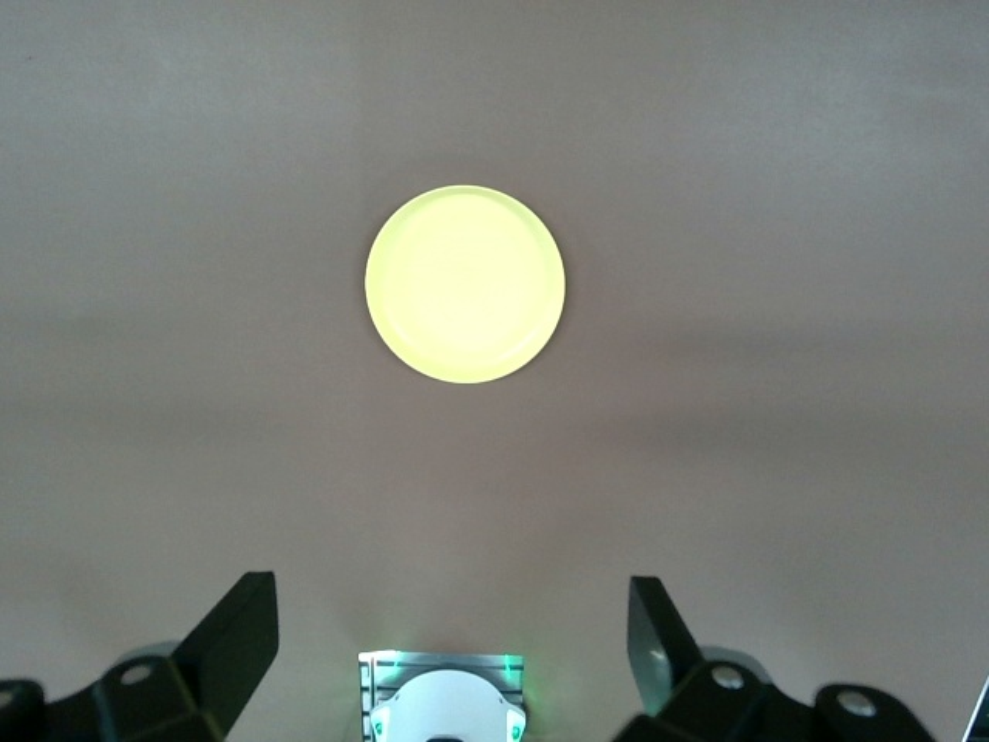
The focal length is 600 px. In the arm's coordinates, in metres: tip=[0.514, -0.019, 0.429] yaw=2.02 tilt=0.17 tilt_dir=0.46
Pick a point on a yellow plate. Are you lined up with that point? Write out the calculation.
Yellow plate: pixel (465, 286)
Spot straight below the gripper: (480, 309)
Error right in the image ~ -0.014 m
Error up in the image ~ 0.022 m
Image right, in the arm's axes = (cos(yaw), sin(yaw)) = (cos(2.02), sin(2.02)) = (-0.434, 0.901)
Image up, in the arm's axes = (-sin(yaw), cos(yaw)) = (-0.901, -0.434)
Move = error right * image right + error up * image up = -0.014 * (-0.434, 0.901) + 0.022 * (-0.901, -0.434) = (-0.014, -0.022) m
Target = tip + move = (0.514, -0.019) + (-0.014, -0.022) = (0.500, -0.041) m
Length of the move = sqrt((-0.014)**2 + (-0.022)**2) = 0.026 m
Lined up (within 0.02 m)? 0.026 >= 0.02, so no
